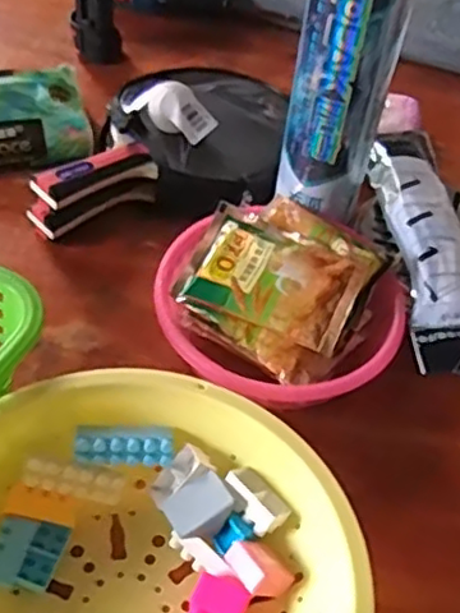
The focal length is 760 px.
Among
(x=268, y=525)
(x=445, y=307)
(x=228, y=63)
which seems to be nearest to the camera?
(x=268, y=525)

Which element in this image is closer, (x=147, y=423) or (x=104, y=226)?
(x=147, y=423)

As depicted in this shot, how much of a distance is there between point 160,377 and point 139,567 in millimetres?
114

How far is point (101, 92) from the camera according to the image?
2.518 ft

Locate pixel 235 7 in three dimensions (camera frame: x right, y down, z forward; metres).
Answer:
(0.006, -0.310, 0.826)

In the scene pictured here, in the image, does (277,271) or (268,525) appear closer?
(268,525)

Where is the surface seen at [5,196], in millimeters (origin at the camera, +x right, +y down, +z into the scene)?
(-185, -91, 641)

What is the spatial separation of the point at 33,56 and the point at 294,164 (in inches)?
13.66

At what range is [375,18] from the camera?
48.2 cm

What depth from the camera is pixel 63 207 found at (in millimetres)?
592

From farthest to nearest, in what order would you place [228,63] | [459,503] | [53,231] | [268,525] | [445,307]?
[228,63], [53,231], [445,307], [459,503], [268,525]

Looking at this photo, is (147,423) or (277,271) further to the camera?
(277,271)

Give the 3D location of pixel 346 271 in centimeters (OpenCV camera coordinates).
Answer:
(8.0, -2.4, 52.6)

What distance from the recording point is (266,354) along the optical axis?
1.653 feet

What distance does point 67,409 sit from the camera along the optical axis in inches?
17.80

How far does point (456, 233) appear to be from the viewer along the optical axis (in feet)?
1.870

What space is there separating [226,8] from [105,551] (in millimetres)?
595

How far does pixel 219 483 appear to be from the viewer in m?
0.438

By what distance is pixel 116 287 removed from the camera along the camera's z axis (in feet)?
1.931

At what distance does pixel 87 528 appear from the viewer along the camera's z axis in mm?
456

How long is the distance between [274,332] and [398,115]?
0.305 m

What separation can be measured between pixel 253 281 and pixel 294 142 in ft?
0.385

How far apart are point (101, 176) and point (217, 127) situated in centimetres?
10.5
